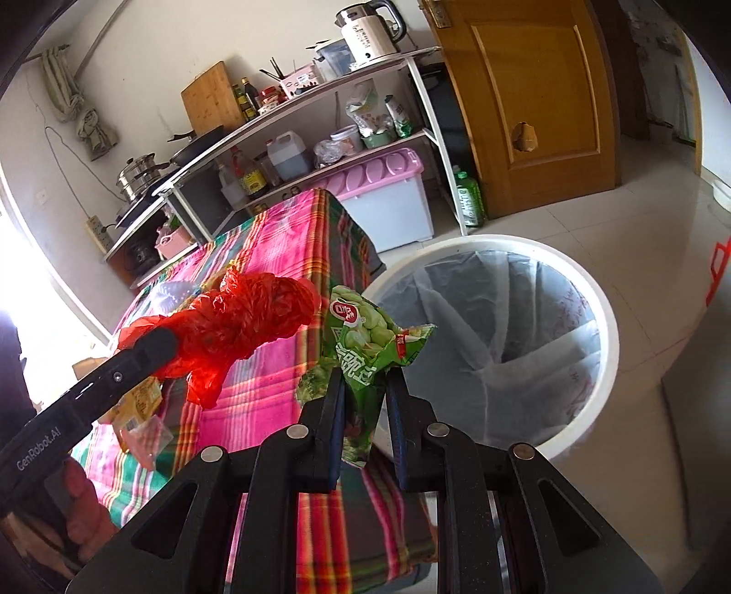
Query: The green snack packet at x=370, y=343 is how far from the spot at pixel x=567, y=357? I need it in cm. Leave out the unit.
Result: 21
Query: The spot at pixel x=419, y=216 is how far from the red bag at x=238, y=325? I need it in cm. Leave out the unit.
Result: 99
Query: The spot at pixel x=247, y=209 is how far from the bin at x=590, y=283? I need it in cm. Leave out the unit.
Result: 145
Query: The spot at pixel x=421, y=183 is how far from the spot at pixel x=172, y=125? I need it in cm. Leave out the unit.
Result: 137
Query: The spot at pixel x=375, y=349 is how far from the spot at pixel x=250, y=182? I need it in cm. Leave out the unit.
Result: 131
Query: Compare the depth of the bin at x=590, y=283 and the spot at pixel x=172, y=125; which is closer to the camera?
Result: bin at x=590, y=283
